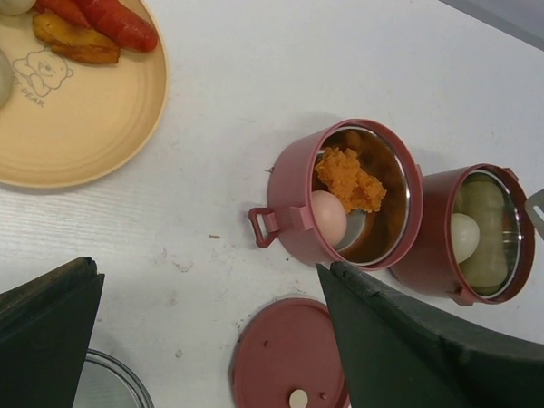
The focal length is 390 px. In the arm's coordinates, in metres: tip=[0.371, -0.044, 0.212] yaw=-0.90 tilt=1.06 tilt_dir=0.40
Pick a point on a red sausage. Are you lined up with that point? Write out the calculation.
Red sausage: pixel (113, 20)
Where the gripper would land, going straight down: (116, 266)
Offset right in the image ≈ -0.017 m
Offset up in the image ≈ 0.194 m
Image right, in the arm's axes = (cos(yaw), sin(yaw)) = (cos(-0.90), sin(-0.90)) = (0.622, -0.783)
Image up, in the arm's axes = (-sin(yaw), cos(yaw)) = (0.783, 0.622)
Move = offset right · image right + offset up · image up = -0.017 · (0.622, -0.783) + 0.194 · (0.783, 0.622) = (0.141, 0.134) m
New position = tip + move = (0.371, -0.044) + (0.141, 0.134) = (0.512, 0.090) m
Length of the move = √(0.141² + 0.134²) = 0.195 m
Lined up (within 0.02 m)? 0.195 ≥ 0.02, so no
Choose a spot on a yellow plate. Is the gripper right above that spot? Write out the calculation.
Yellow plate: pixel (73, 126)
Where the gripper would land, going straight down: (116, 266)
Offset right in the image ≈ -0.041 m
Offset up in the image ≈ 0.113 m
Image right, in the arm's axes = (cos(yaw), sin(yaw)) = (cos(-0.90), sin(-0.90)) = (0.622, -0.783)
Image up, in the arm's axes = (-sin(yaw), cos(yaw)) = (0.783, 0.622)
Move = offset right · image right + offset up · image up = -0.041 · (0.622, -0.783) + 0.113 · (0.783, 0.622) = (0.063, 0.102) m
New position = tip + move = (0.371, -0.044) + (0.063, 0.102) = (0.434, 0.058) m
Length of the move = √(0.063² + 0.102²) = 0.120 m
Lined up (within 0.02 m)? 0.120 ≥ 0.02, so no
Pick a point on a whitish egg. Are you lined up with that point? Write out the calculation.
Whitish egg: pixel (330, 217)
Where the gripper would land, going straight down: (116, 266)
Offset right in the image ≈ 0.190 m
Offset up in the image ≈ 0.048 m
Image right, in the arm's axes = (cos(yaw), sin(yaw)) = (cos(-0.90), sin(-0.90)) = (0.622, -0.783)
Image up, in the arm's axes = (-sin(yaw), cos(yaw)) = (0.783, 0.622)
Move = offset right · image right + offset up · image up = 0.190 · (0.622, -0.783) + 0.048 · (0.783, 0.622) = (0.156, -0.119) m
New position = tip + move = (0.371, -0.044) + (0.156, -0.119) = (0.527, -0.163) m
Length of the move = √(0.156² + (-0.119)²) = 0.196 m
Lined up (within 0.02 m)? 0.196 ≥ 0.02, so no
